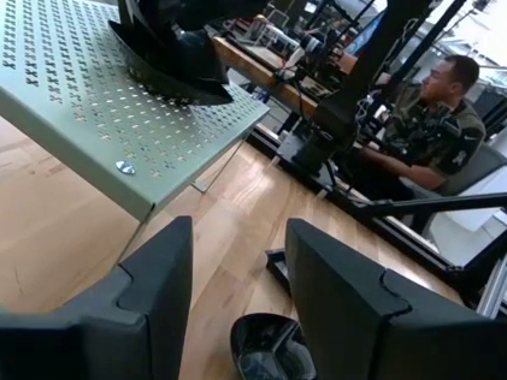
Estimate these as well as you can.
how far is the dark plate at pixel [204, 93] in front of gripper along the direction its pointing 20.8 cm
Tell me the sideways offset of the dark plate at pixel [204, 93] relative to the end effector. 1.6 cm left
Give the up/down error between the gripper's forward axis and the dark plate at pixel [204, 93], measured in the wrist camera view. 0.9 cm up
